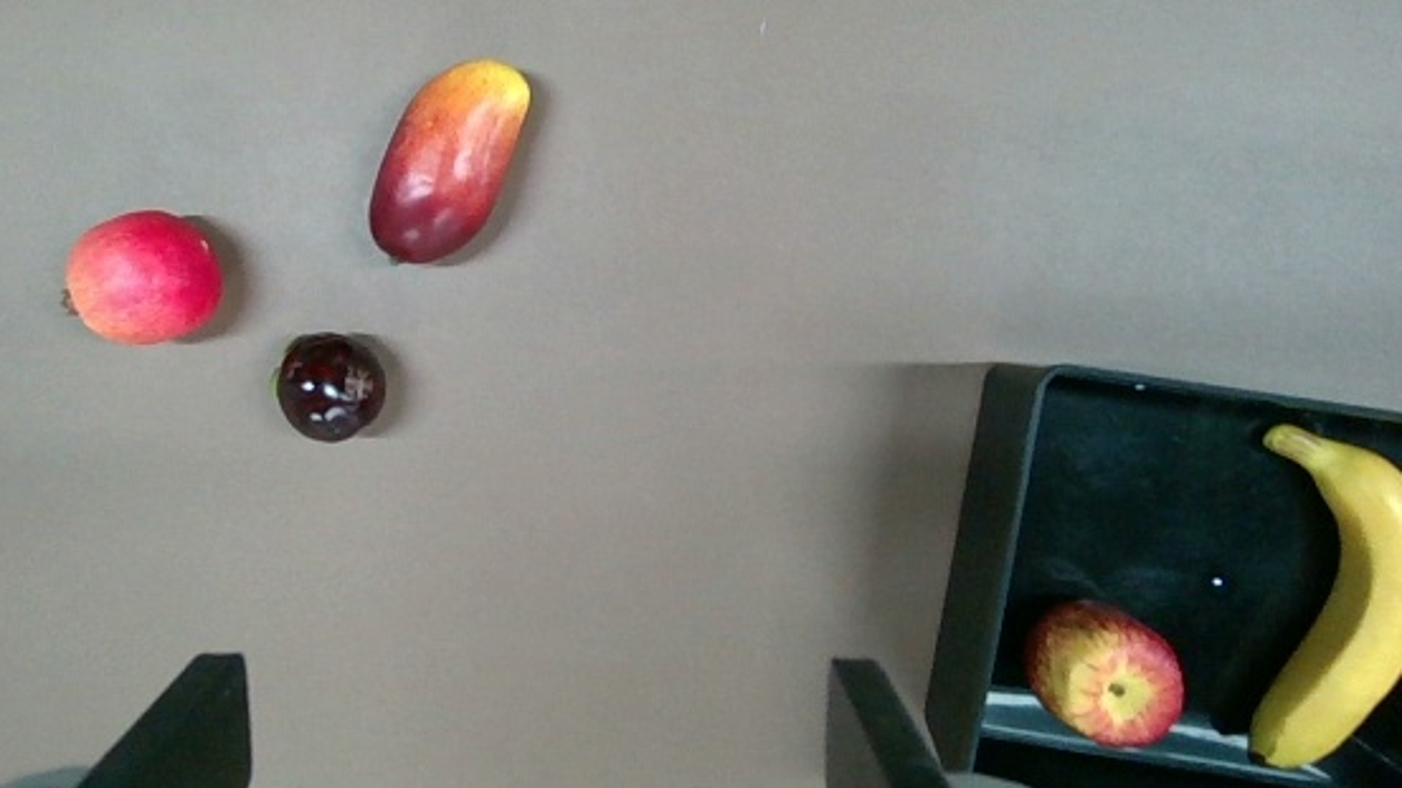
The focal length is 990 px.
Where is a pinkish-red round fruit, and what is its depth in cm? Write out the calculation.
Location: (143, 269)
Edges: (144, 211), (144, 343)
Span in pixels = 343 − 211 = 132 px
True span ≈ 7.2 cm
Distance = focal length × true span ÷ span in pixels = 990 × 7.2 ÷ 132 = 54.0 cm
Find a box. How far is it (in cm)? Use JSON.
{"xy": [1134, 492], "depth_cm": 56.0}
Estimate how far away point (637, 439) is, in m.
0.578
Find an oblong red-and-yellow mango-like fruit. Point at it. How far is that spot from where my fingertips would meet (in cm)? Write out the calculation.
Where the fingertips would meet: pixel (537, 708), depth ≈ 16.4 cm
Oblong red-and-yellow mango-like fruit: pixel (447, 160), depth ≈ 51.8 cm
Ahead = object depth − fingertip depth = 51.8 − 16.4 = 35.4 cm
Right of the fingertips ≈ -6.9 cm
Down from the fingertips ≈ -15.5 cm
Distance = √(ahead² + right² + down²) = √(35.4² + (-6.9)² + (-15.5)²) = 39.3 cm
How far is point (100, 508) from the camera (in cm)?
60.7
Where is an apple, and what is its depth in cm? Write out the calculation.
Location: (1101, 667)
Edges: (1073, 726), (1135, 621)
Span in pixels = √((1135 − 1073)² + (726 − 621)²) = 122 px
True span ≈ 6.4 cm
Distance = focal length × true span ÷ span in pixels = 990 × 6.4 ÷ 122 = 51.9 cm
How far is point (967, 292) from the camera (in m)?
0.559
